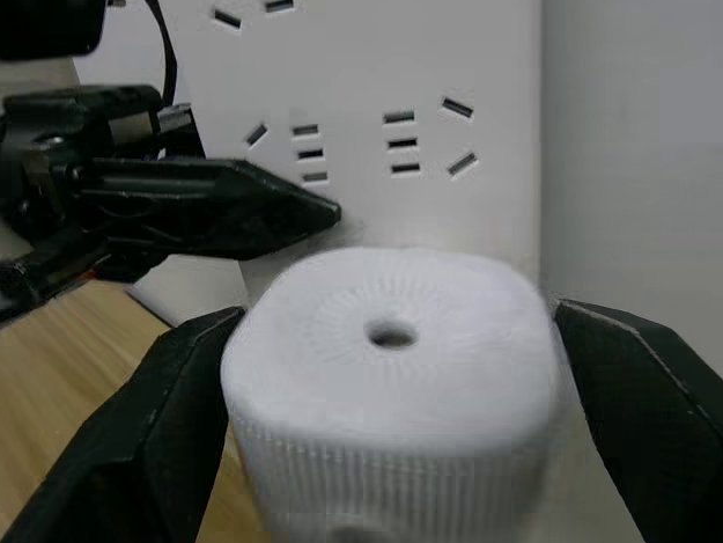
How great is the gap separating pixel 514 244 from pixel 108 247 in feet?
0.378

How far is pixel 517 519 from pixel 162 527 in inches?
2.12

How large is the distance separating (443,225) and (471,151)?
2.1 cm

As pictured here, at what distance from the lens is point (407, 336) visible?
0.087 m

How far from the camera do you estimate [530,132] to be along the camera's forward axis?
10.9 centimetres

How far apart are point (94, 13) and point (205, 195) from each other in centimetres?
6.5

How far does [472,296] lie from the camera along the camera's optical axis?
0.298ft

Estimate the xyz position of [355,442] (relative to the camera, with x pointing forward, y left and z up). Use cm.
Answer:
(6.4, 0.1, -2.4)

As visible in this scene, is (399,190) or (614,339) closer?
(614,339)

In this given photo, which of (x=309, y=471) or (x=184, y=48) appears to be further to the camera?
(x=184, y=48)

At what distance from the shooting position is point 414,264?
0.098 meters

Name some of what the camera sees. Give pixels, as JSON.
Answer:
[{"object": "white mosquito repellent heater", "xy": [392, 343]}]

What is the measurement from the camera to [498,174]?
11.4 centimetres

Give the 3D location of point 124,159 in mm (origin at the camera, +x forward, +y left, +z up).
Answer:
(121, 64, 30)

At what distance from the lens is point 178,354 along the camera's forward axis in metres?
0.074

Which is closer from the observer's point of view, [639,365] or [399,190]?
[639,365]

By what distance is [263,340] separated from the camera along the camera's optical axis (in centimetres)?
7.9

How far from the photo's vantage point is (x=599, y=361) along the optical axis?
82mm
